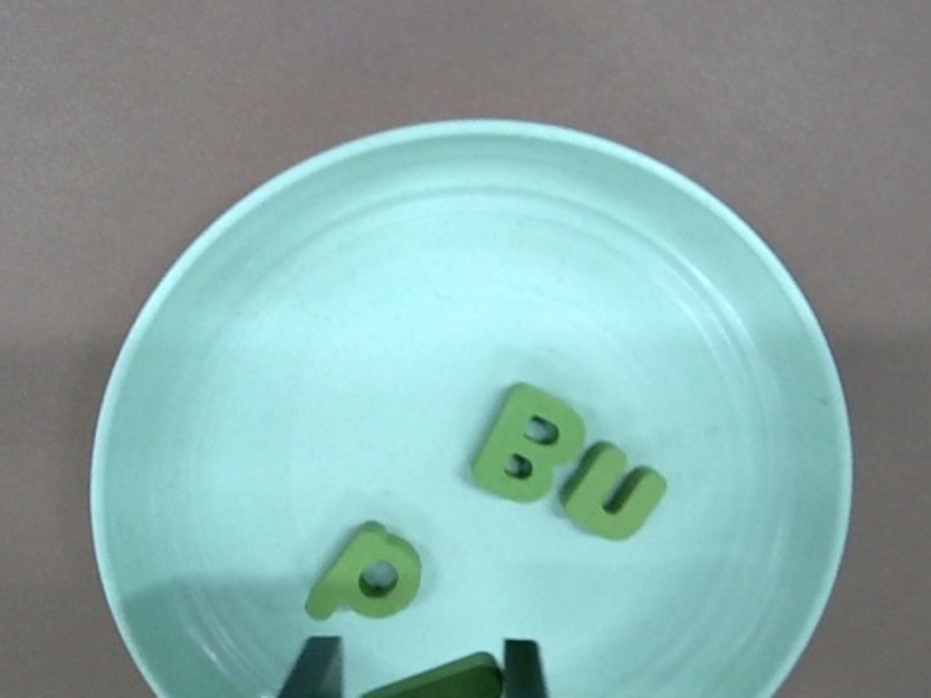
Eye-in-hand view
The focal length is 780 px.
Q: Estimate the actual length of the green letter @ [539, 433].
[A] 17 millimetres [B] 30 millimetres
A: [B] 30 millimetres
Q: The green letter @ [539, 433]: how wide?
[A] 21 millimetres [B] 11 millimetres [C] 3 millimetres [D] 6 millimetres
A: [A] 21 millimetres
Q: Please estimate how far the green plate @ [317, 365] lies from the green letter @ [539, 433].
[A] 63 millimetres [B] 41 millimetres
A: [A] 63 millimetres
